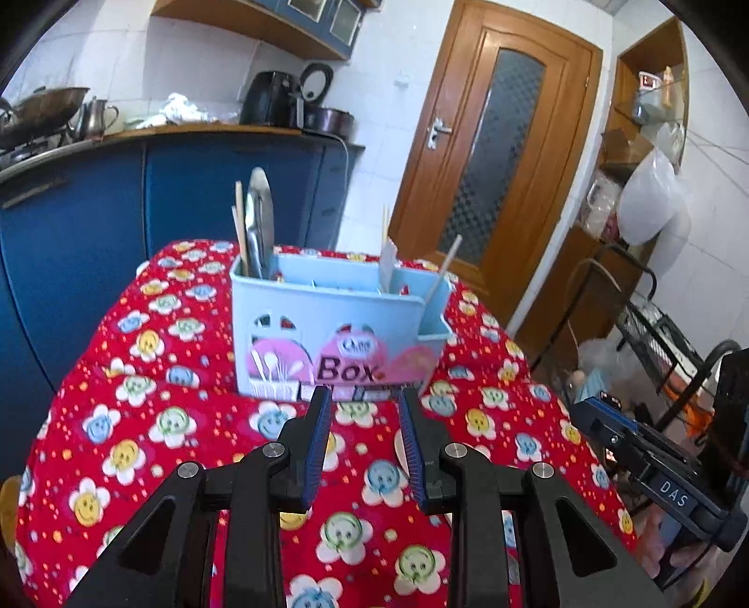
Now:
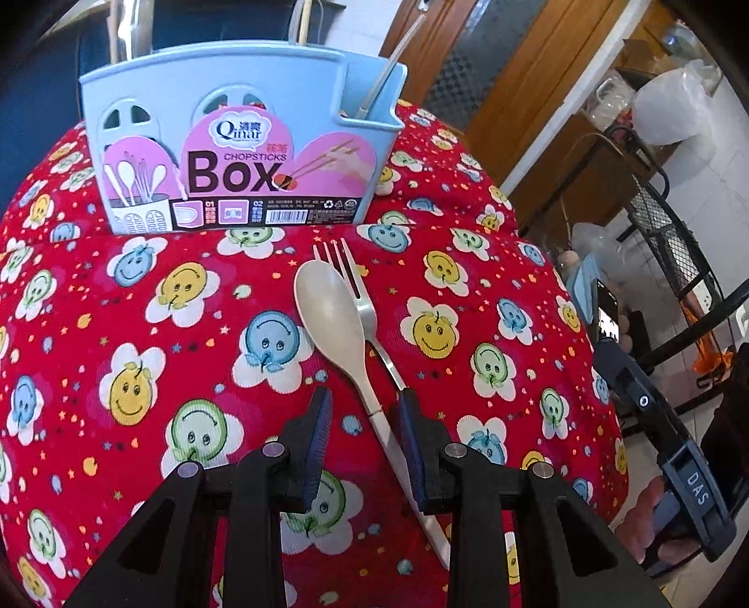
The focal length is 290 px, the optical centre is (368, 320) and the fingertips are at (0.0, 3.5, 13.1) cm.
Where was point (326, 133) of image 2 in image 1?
[409, 348]
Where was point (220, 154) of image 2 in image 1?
[343, 360]
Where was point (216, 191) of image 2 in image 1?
[335, 380]
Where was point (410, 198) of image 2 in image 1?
[450, 366]
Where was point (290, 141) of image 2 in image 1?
[387, 353]
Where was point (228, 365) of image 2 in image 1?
[359, 492]
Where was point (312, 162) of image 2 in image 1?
[398, 364]
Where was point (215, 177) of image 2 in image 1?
[336, 373]
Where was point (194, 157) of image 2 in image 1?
[325, 360]
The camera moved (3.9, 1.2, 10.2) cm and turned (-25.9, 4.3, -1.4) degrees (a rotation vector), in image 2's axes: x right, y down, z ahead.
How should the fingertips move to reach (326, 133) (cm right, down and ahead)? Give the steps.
Same point in image 1: (409, 348)
Lens distortion: too large to triangulate
Depth by eye: about 12.7 cm
Right of the camera: about -2.1 cm
Down from the camera: about -9.7 cm
Offset = (right, down, depth) - fingertips = (-2.1, -9.7, 12.7) - (0.0, 3.5, 13.1) = (-2.1, -13.2, -0.4) cm
Is that point where the fingertips would close? no
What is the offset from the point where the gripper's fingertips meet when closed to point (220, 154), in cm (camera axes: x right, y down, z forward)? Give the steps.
Same point in image 1: (343, 360)
Lens distortion: too large to triangulate
Depth by eye: about 11.6 cm
Right of the camera: about -7.5 cm
Down from the camera: about -8.5 cm
Offset = (right, down, depth) - fingertips = (-7.5, -8.5, 11.6) - (0.0, 3.5, 13.1) = (-7.5, -12.0, -1.5) cm
Is that point where the fingertips would close? no
